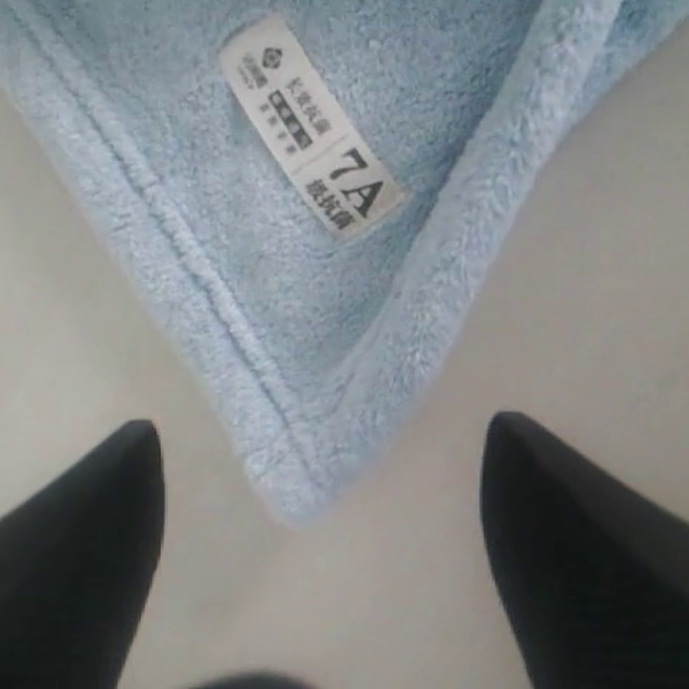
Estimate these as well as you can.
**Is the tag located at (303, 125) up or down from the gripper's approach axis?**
up

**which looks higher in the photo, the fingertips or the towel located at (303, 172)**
the towel located at (303, 172)

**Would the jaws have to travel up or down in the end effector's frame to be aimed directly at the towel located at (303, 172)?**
up

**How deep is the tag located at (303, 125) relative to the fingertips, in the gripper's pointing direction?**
3.2 inches

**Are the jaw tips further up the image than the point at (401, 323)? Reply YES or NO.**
NO

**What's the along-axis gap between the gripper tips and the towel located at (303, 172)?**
3.1 inches

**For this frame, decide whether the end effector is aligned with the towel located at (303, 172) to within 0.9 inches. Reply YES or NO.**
NO

